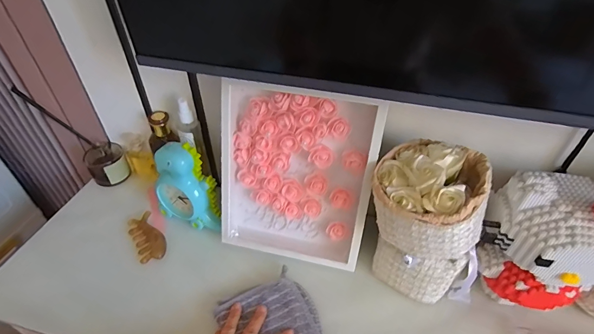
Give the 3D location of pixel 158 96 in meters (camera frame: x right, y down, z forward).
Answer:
(-0.239, -0.122, 0.573)

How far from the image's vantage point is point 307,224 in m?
0.536

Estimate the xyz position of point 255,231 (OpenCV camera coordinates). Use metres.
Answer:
(-0.069, 0.107, 0.552)

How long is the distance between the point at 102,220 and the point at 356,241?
0.439 meters

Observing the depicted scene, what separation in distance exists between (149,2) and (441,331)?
783 mm

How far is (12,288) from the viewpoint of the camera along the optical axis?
0.495 meters

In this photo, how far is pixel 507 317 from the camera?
0.474 meters

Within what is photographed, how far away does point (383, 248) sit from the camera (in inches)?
18.81

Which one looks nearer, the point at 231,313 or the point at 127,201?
the point at 231,313

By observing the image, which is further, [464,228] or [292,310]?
[292,310]

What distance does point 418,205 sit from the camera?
0.380 m

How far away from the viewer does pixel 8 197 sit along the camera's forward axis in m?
0.740

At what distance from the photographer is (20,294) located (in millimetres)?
494

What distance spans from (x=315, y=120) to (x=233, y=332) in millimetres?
296

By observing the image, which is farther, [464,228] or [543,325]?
[543,325]

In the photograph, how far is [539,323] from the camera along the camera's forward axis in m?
0.456

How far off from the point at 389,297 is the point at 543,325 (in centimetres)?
20.3

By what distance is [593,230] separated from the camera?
363 millimetres

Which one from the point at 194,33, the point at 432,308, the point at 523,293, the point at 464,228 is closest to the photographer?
the point at 464,228

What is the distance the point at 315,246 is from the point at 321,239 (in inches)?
0.56

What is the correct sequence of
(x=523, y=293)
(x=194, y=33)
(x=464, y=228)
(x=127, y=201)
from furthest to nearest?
(x=194, y=33)
(x=127, y=201)
(x=523, y=293)
(x=464, y=228)

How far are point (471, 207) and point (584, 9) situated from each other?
7.289ft

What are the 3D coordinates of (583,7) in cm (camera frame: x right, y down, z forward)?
(157.9, -87.7, 183.1)
